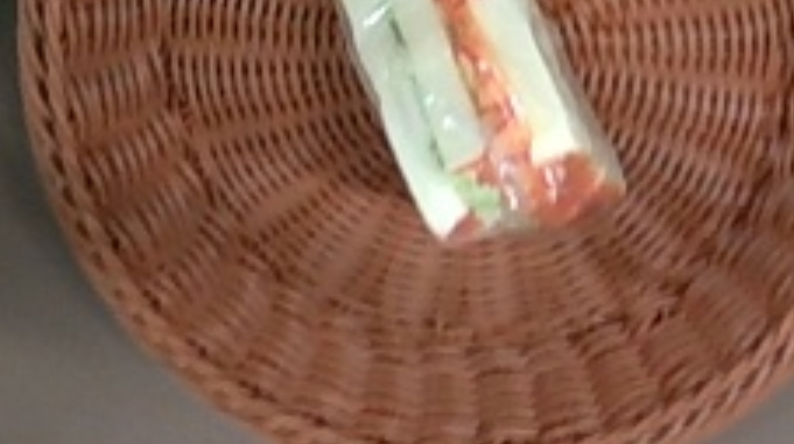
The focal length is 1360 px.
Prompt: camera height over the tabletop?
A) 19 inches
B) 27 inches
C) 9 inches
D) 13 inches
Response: A)

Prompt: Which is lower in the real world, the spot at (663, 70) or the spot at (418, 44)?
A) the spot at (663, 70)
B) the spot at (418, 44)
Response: A)

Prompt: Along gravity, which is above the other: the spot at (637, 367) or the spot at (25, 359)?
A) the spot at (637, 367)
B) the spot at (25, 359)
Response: A)

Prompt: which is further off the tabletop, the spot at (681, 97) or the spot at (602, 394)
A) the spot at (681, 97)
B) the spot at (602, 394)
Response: B)

